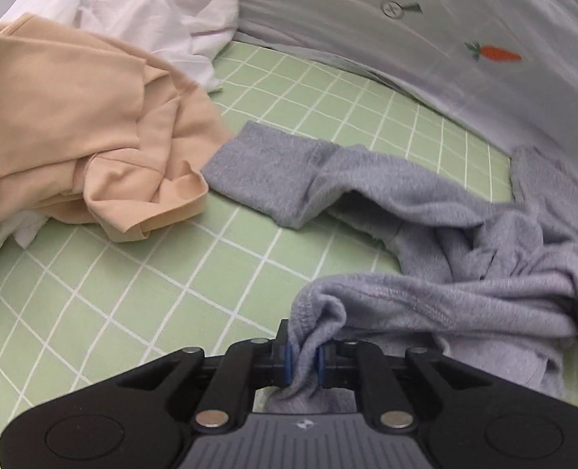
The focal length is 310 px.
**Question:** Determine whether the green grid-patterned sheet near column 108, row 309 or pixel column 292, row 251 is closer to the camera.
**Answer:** the green grid-patterned sheet near column 108, row 309

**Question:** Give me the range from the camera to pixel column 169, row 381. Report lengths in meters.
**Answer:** about 0.071 meters

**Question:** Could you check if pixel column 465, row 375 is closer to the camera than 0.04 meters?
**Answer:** no

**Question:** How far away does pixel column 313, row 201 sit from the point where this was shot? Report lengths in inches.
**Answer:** about 9.2 inches

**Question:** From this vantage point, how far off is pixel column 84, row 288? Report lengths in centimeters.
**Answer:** about 19.4 centimeters

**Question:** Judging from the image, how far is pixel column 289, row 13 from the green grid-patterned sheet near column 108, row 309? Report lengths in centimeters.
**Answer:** about 42.7 centimeters

